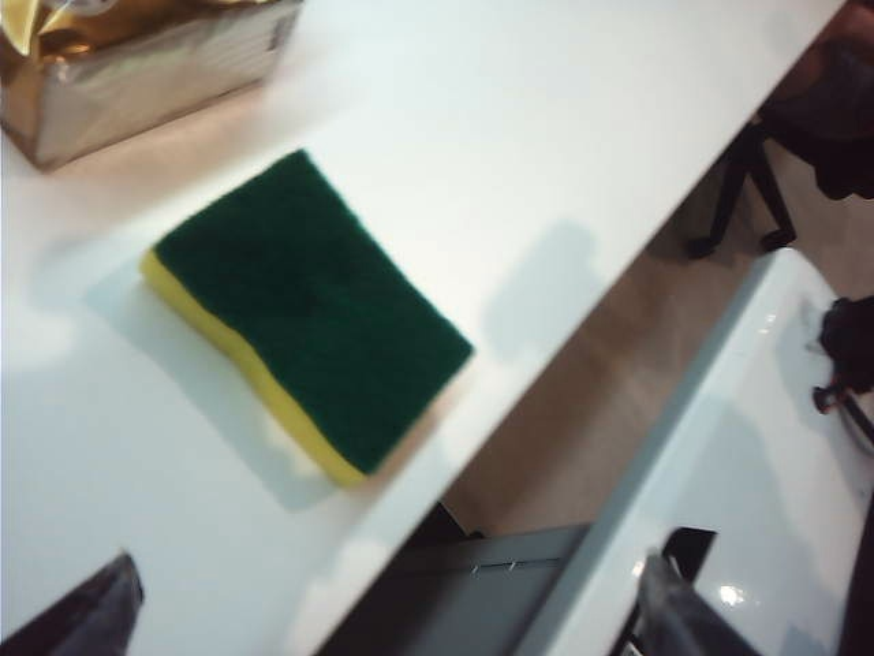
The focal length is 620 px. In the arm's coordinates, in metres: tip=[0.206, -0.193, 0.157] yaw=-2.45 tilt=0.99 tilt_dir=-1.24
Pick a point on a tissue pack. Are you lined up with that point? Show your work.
Tissue pack: at (152, 70)
Going straight down, the gripper lands at: (223, 579)
Gap right in the image: about -0.053 m
Gap up in the image: about 0.148 m
Image right, in the arm's axes = (cos(yaw), sin(yaw)) = (cos(-2.45), sin(-2.45)) = (-0.770, -0.638)
Image up, in the arm's axes = (-sin(yaw), cos(yaw)) = (0.638, -0.770)
Move = gap right * image right + gap up * image up = -0.053 * (-0.770, -0.638) + 0.148 * (0.638, -0.770) = (0.135, -0.080) m
Goal = tip + move = (0.206, -0.193) + (0.135, -0.080) = (0.341, -0.273) m
Distance to move = sqrt(0.135^2 + (-0.080)^2) = 0.157 m
Lined up (within 0.02 m)? 0.157 >= 0.02, so no
